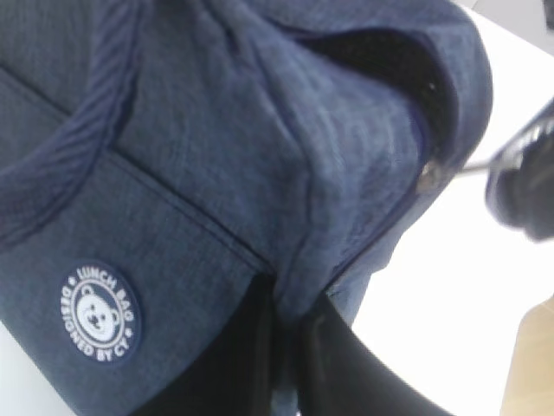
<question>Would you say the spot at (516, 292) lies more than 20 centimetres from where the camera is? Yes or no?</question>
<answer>yes</answer>
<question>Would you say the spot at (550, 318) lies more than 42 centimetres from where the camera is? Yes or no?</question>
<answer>no</answer>
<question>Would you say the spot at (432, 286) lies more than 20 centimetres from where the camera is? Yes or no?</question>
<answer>yes</answer>
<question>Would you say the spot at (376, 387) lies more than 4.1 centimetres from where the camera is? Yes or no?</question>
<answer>yes</answer>
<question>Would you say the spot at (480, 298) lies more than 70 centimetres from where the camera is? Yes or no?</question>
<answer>no</answer>
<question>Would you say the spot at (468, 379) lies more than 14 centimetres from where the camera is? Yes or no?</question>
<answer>yes</answer>
